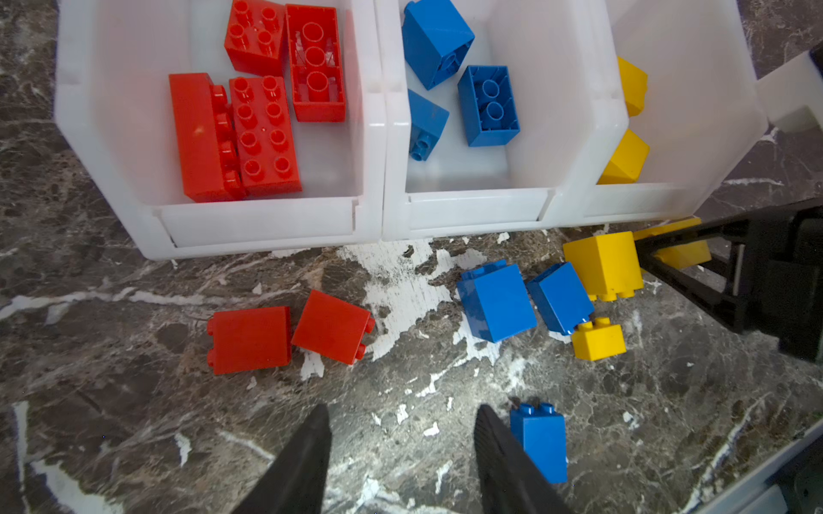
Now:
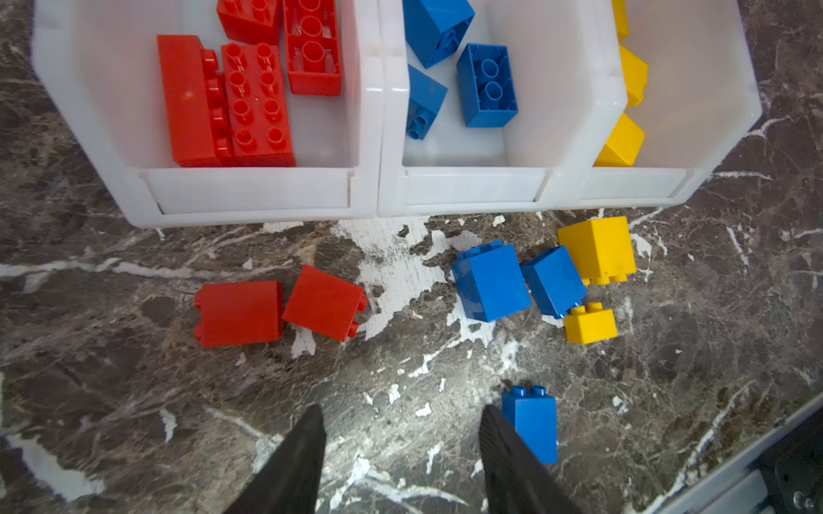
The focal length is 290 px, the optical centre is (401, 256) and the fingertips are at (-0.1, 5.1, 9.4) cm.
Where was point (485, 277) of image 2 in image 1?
[489, 298]
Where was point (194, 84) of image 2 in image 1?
[204, 120]
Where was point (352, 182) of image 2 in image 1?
[356, 210]
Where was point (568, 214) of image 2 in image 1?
[573, 229]
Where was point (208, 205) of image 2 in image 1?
[219, 237]
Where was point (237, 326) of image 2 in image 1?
[247, 350]
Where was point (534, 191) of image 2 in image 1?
[537, 210]
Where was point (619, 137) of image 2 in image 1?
[623, 153]
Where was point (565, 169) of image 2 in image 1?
[567, 189]
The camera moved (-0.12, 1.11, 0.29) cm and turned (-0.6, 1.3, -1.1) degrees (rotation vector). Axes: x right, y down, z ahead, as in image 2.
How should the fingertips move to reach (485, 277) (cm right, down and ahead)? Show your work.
In image 1: (489, 298)
Lens distortion: small, but non-square pixels can throw off triangulation
Estimated depth: about 17.7 cm
Right of the camera = (x - centre x) * depth / focal length = (485 - 401) * 17.7 / 290 = 5.1 cm
Down from the camera = (y - centre y) * depth / focal length = (277 - 256) * 17.7 / 290 = 1.3 cm
Offset = (right, down, depth) - fingertips = (5.1, 1.3, 17.7) - (-0.1, 5.1, 9.4) = (5.2, -3.8, 8.3) cm
Would closing now pinch that exact spot? no
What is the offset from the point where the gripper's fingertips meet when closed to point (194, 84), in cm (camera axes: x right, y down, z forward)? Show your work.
In image 1: (204, 120)
Lens distortion: small
Without the rotation = (204, 120) rotated by (0.6, -1.3, 1.1) degrees = (196, 110)
Disparity in y = 110 - 84 = 26 px
Pixels from centre = 110 - 256 = -146 px
Depth = (focal length * move down - pixels from centre * move ahead) / disparity = (290 * 1.11 - (-146) * 0.29) / 26 = (321.9 - (-42.34)) / 26 = 364.24 / 26 = 14.0 cm
Right of the camera: about -10.0 cm
Down from the camera: about -7.8 cm
Offset = (right, down, depth) - fingertips = (-10.0, -7.8, 14.0) - (-0.1, 5.1, 9.4) = (-9.9, -12.9, 4.6) cm
Would closing now pinch that exact spot? no
